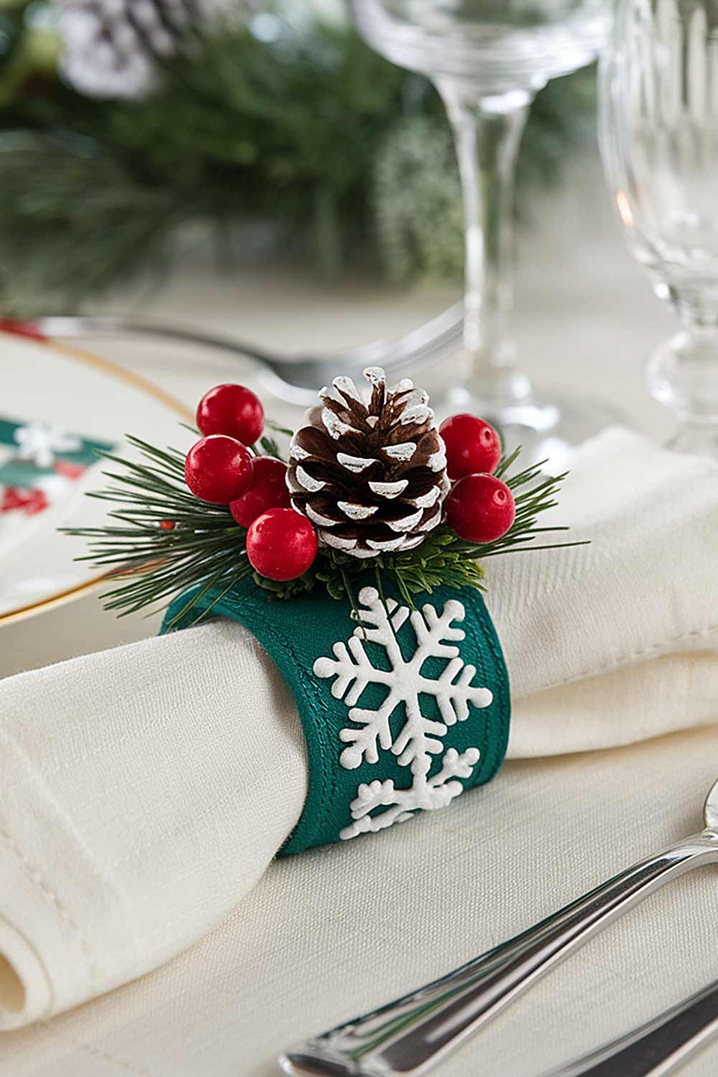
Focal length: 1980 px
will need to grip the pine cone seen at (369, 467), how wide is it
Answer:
Maybe 2.8 centimetres.
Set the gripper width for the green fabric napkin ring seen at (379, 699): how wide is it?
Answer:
Probably around 5.8 centimetres.
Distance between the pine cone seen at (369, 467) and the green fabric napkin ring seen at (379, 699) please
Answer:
My estimate is 4.2 centimetres.
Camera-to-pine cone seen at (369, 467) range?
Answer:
It's 35.4 centimetres away.
